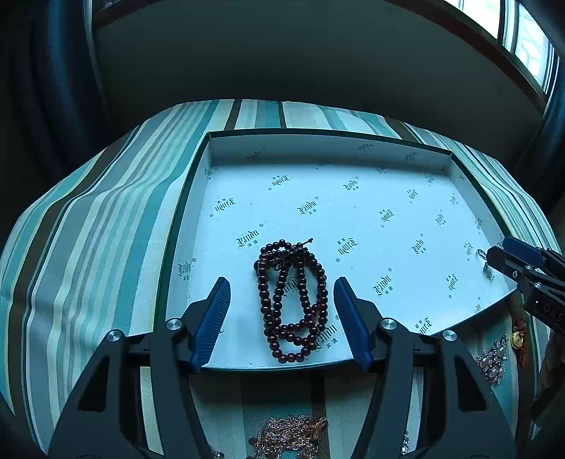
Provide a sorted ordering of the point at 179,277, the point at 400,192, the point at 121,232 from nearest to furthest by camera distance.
the point at 179,277 → the point at 121,232 → the point at 400,192

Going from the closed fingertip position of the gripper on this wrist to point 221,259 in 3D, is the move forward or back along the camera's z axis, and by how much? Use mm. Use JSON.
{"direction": "forward", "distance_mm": 25}

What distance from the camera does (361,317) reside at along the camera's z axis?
0.080m

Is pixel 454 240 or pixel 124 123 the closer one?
pixel 454 240

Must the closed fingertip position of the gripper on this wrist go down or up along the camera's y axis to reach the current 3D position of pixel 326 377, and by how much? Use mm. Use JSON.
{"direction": "down", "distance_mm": 57}

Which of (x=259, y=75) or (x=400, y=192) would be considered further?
(x=259, y=75)

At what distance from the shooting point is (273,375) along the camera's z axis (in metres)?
0.110

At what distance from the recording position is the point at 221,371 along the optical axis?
81 millimetres

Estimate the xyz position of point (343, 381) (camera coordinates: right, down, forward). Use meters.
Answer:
(0.038, 0.095, 0.108)

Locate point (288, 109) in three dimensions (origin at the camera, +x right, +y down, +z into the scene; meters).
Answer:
(0.010, -0.220, 0.356)

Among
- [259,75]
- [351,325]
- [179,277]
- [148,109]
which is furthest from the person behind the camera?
[148,109]

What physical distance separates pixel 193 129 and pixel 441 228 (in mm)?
381

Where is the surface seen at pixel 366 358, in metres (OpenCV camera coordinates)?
(0.030, 0.046, 0.063)

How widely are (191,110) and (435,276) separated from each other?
0.479 meters

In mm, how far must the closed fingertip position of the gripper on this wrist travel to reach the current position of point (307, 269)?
29

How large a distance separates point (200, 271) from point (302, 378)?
0.333ft

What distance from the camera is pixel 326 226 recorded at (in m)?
0.180

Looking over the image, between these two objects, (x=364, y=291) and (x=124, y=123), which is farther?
(x=124, y=123)

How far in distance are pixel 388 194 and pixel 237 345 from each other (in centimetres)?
20.1

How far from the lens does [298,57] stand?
1.561 ft

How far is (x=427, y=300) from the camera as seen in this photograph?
0.139 meters

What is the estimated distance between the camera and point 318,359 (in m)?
0.116

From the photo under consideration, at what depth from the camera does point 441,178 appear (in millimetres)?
244

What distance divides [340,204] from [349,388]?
0.153 m

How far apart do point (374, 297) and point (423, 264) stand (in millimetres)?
62

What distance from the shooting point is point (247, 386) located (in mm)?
104

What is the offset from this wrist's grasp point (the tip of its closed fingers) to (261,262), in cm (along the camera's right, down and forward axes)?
(-1.4, -1.3, 1.1)
